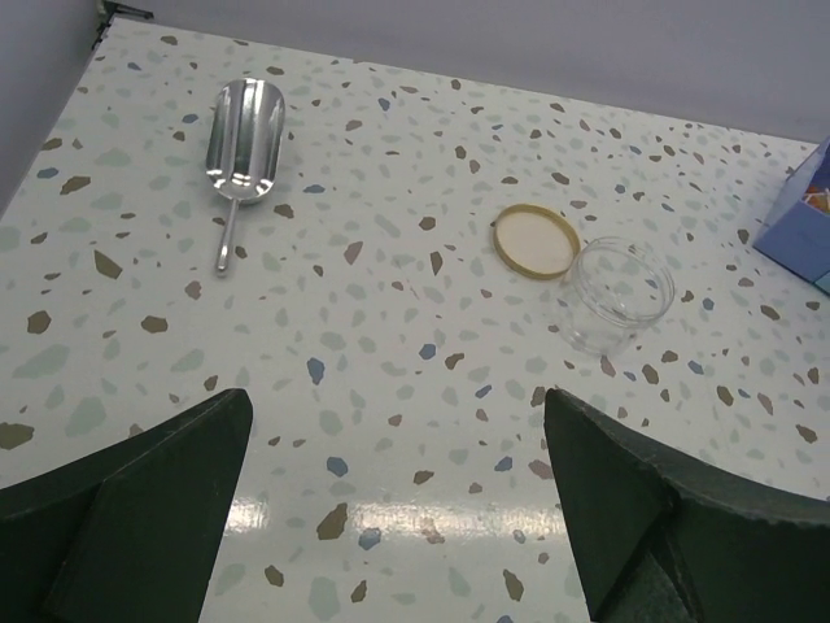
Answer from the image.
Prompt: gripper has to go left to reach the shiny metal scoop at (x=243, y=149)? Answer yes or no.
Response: Yes

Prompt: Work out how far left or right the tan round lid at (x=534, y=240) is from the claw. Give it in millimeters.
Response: About 118 mm right, I think.

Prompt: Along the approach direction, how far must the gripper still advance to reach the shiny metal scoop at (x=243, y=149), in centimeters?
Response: 30.8 cm or so.

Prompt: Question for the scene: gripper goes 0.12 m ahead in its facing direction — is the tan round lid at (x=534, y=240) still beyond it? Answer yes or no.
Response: Yes

